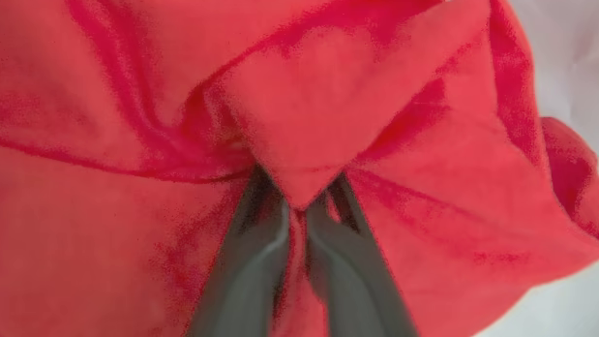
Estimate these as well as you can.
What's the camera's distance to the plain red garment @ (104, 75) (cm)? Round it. 10
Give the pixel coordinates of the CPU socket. not in frame
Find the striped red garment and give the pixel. can't see any striped red garment
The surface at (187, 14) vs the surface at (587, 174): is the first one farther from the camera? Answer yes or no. no
